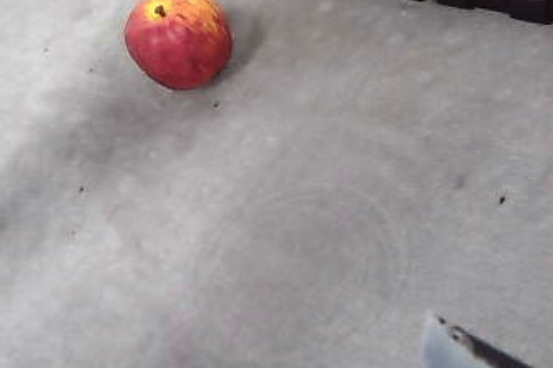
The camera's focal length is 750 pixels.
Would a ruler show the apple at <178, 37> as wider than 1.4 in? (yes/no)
yes

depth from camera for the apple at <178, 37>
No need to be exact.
20 in

